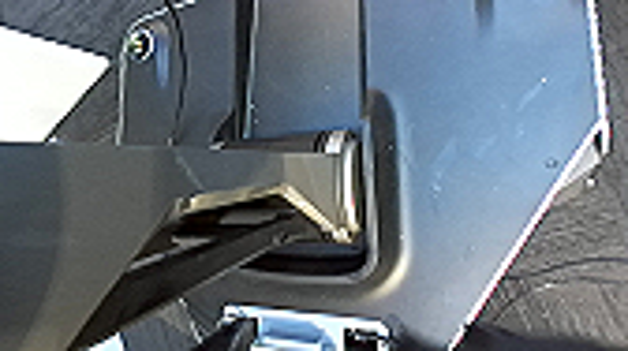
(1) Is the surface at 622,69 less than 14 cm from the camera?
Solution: no
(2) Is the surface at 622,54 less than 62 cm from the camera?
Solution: yes
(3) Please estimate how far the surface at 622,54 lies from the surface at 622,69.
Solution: About 0.015 m.
